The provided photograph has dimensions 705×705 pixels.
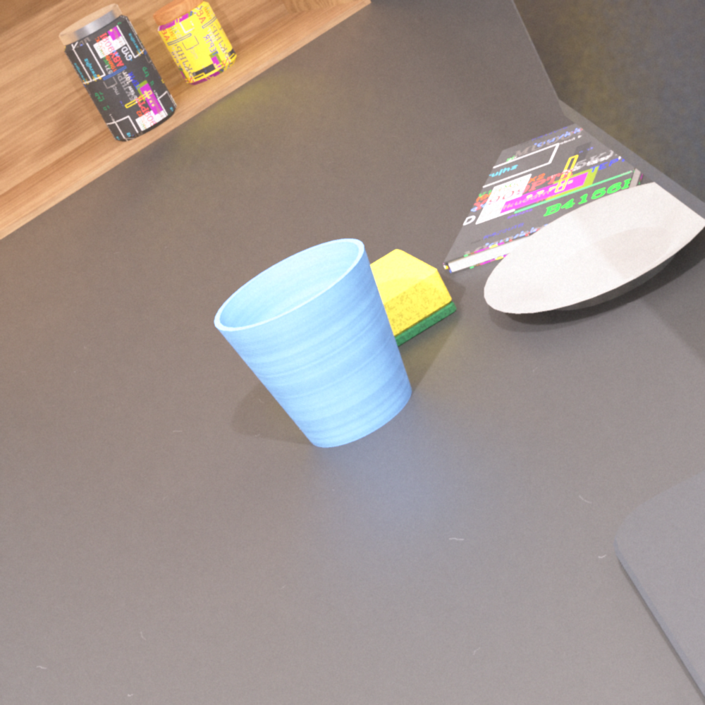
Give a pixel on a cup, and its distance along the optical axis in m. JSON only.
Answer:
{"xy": [321, 342], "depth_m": 0.830}

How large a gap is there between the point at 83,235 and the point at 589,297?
2.938 feet

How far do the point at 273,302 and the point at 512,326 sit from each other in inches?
5.33

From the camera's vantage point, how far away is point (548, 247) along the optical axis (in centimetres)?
94.3

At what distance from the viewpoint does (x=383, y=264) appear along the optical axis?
99.7 centimetres

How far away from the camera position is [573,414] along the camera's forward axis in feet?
2.514

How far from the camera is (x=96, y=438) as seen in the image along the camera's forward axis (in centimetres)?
106.4

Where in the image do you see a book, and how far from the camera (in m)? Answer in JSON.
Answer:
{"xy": [536, 192], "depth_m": 1.043}

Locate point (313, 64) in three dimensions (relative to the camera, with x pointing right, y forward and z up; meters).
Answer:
(-0.045, 1.839, 0.333)

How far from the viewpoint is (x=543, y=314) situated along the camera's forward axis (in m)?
0.889

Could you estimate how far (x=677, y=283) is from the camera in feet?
2.756

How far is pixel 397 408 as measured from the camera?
865 millimetres

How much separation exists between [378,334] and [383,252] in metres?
0.275

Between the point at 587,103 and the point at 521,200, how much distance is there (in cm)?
36.8

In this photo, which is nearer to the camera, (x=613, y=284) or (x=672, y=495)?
(x=672, y=495)

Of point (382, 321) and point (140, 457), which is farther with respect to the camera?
point (140, 457)

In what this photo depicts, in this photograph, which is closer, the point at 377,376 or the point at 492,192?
the point at 377,376

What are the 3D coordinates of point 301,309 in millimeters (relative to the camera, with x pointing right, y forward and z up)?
(-26, 819, 22)

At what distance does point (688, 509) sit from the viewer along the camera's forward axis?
62.6 centimetres
